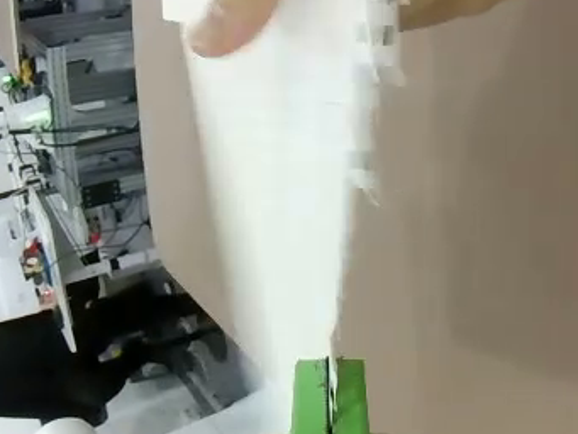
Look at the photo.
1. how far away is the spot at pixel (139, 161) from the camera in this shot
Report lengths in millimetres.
2381 mm.
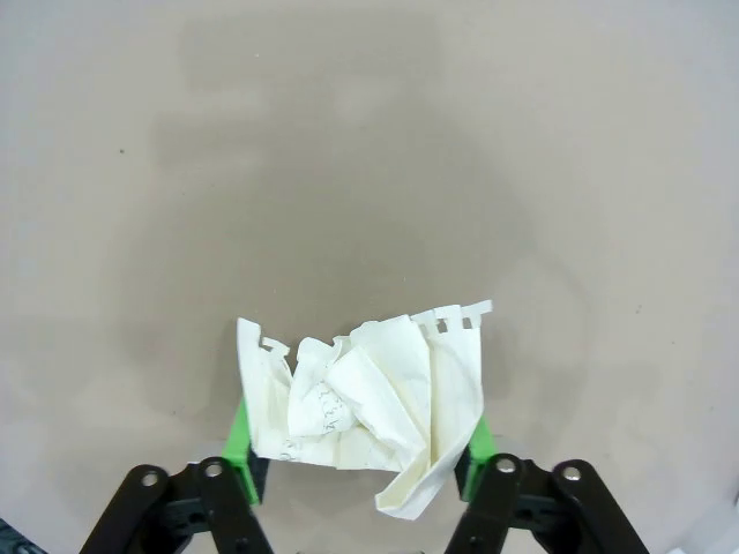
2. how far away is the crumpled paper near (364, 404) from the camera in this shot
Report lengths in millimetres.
115 mm.
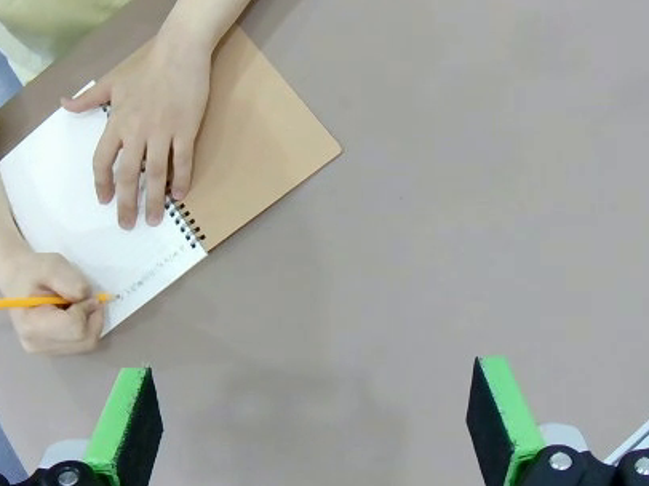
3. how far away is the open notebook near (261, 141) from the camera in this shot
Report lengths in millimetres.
480 mm.
